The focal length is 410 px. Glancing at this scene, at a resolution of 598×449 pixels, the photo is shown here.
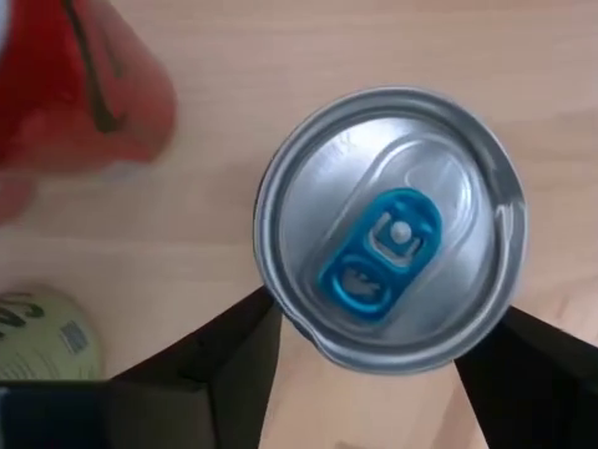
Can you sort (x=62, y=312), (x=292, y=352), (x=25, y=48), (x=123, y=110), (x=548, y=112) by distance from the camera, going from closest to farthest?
(x=25, y=48), (x=123, y=110), (x=62, y=312), (x=548, y=112), (x=292, y=352)

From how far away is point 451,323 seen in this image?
0.250 ft

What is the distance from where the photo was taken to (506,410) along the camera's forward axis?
0.236ft

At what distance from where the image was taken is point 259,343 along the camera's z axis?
0.083 metres

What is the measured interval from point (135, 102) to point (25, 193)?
0.091 metres

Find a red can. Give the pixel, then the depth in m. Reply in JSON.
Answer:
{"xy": [46, 86], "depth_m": 0.088}

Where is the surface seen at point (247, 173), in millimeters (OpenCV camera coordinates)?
(-25, -25, 201)

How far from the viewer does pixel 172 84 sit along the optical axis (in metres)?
0.195

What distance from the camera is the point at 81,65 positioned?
9.5 centimetres

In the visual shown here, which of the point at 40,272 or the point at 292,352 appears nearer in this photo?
the point at 40,272

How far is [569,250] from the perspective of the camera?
0.226 meters

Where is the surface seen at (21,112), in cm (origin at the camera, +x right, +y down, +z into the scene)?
(-5.7, -2.3, 8.7)

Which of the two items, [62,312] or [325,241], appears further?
[62,312]

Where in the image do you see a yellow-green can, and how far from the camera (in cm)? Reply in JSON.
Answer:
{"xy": [9, 331], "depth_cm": 15.7}

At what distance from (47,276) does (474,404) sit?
0.637ft

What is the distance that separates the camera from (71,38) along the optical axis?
0.089m

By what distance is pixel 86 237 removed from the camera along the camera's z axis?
199 mm

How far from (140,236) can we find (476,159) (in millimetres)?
166

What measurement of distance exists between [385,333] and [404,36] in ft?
0.566
